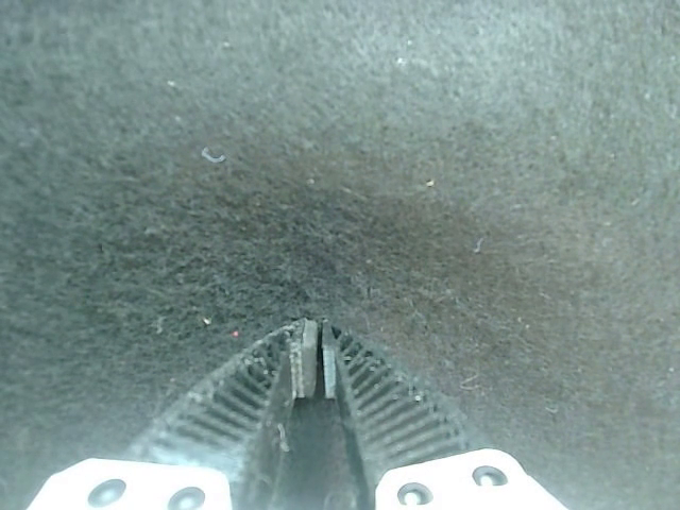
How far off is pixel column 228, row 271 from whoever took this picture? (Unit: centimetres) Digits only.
13

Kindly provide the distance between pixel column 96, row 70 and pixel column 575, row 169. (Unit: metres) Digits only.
0.11

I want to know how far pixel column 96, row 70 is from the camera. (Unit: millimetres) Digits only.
117

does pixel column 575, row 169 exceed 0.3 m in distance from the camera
no

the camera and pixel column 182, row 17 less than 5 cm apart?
no

